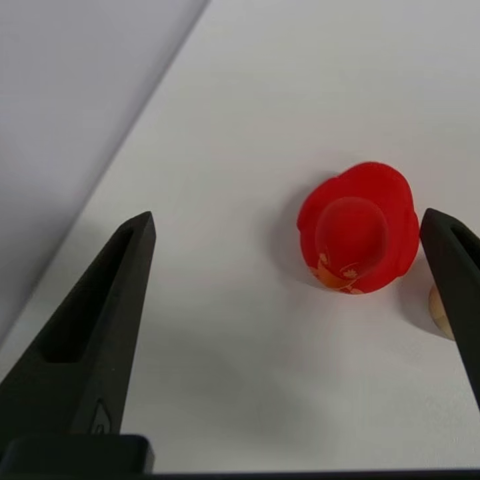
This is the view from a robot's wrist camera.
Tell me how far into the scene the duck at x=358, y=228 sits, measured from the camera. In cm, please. Roughly 15.3 cm from the viewpoint.
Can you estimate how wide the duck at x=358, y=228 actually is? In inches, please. Something like 1.9 in.
